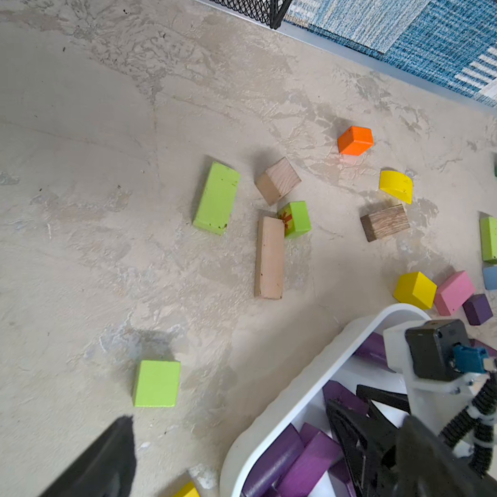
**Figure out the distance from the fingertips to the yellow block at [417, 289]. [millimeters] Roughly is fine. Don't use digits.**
Three hundred six millimetres

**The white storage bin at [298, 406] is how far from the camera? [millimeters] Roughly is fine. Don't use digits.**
Two hundred thirty-nine millimetres

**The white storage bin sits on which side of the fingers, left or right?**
Right

